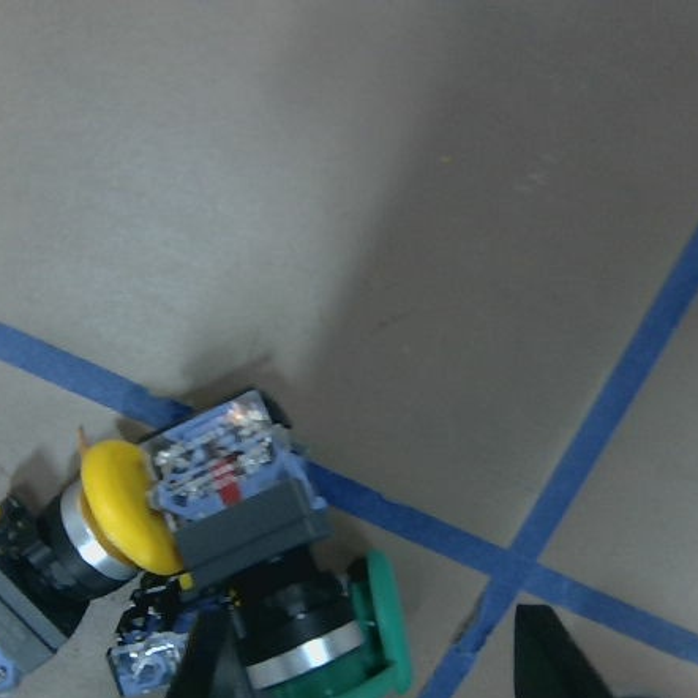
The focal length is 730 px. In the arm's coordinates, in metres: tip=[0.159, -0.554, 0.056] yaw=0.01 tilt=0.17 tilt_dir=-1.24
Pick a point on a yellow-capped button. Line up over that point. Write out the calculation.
Yellow-capped button: pixel (122, 506)
Spot straight below the gripper: (356, 579)
Gap right in the picture ≈ -0.057 m
Gap up in the picture ≈ 0.023 m
Picture right, in the arm's axes = (cos(yaw), sin(yaw)) = (cos(0.01), sin(0.01)) = (1.000, 0.010)
Picture up, in the arm's axes = (-sin(yaw), cos(yaw)) = (-0.010, 1.000)
Move = gap right × picture right + gap up × picture up = -0.057 × (1.000, 0.010) + 0.023 × (-0.010, 1.000) = (-0.057, 0.022) m
New position = tip + move = (0.159, -0.554) + (-0.057, 0.022) = (0.102, -0.532) m
Distance to move = √((-0.057)² + 0.022²) = 0.061 m
Lined up before the move (within 0.02 m)? 0.061 ≥ 0.02, so no
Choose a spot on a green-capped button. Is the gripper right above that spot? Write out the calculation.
Green-capped button: pixel (318, 654)
Spot straight below the gripper: (356, 579)
Gap right in the picture ≈ -0.011 m
Gap up in the picture ≈ -0.008 m
Picture right, in the arm's axes = (cos(yaw), sin(yaw)) = (cos(0.01), sin(0.01)) = (1.000, 0.010)
Picture up, in the arm's axes = (-sin(yaw), cos(yaw)) = (-0.010, 1.000)
Move = gap right × picture right + gap up × picture up = -0.011 × (1.000, 0.010) + (-0.008) × (-0.010, 1.000) = (-0.011, -0.008) m
New position = tip + move = (0.159, -0.554) + (-0.011, -0.008) = (0.148, -0.562) m
Distance to move = √((-0.011)² + (-0.008)²) = 0.014 m
Lined up (within 0.02 m)? 0.014 < 0.02, so yes
